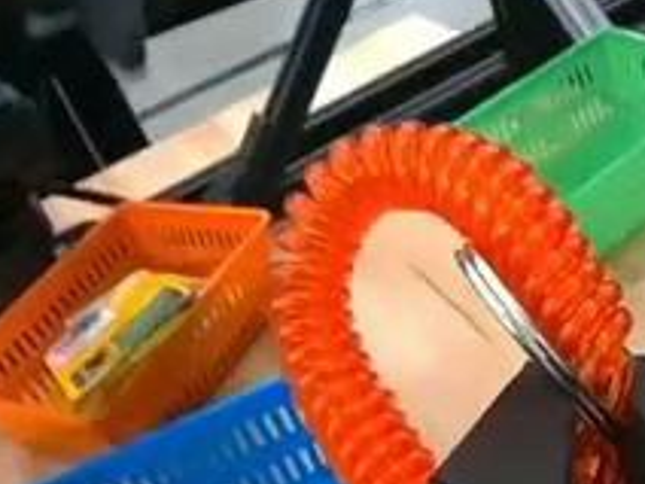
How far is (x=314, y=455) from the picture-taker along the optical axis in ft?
1.460

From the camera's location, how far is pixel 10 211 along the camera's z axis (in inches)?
23.13

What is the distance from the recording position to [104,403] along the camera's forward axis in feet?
1.570

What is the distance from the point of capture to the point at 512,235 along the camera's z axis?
9.9 cm

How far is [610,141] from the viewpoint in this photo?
594 millimetres

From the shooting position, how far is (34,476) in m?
0.528

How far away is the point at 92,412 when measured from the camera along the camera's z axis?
475 mm

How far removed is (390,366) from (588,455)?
40.9 centimetres

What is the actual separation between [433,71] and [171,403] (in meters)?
0.316

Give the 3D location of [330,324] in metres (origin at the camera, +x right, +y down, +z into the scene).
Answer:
(0.001, 0.009, 0.115)

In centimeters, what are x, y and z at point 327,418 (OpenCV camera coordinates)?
(0.1, 2.0, 11.2)

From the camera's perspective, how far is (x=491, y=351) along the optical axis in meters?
0.482

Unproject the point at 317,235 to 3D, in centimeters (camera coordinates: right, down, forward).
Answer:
(0.0, -0.1, 11.6)

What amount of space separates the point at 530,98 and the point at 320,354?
1.603ft

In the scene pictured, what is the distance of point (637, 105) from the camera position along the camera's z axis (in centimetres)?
58.8
